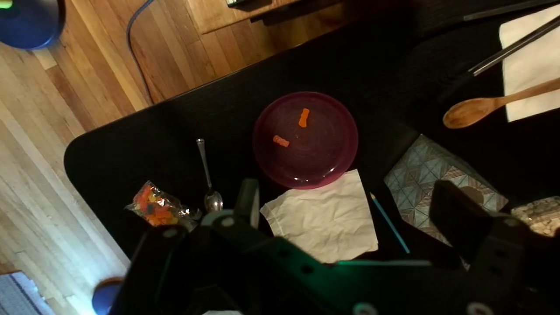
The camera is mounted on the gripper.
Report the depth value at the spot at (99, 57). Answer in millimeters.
1282 millimeters
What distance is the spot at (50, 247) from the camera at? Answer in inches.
66.7 inches
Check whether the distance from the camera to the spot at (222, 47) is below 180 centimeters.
yes
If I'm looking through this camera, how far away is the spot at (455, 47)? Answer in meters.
0.511 meters
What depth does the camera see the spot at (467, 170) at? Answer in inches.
19.2 inches
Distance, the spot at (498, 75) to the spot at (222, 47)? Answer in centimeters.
96.4 centimeters
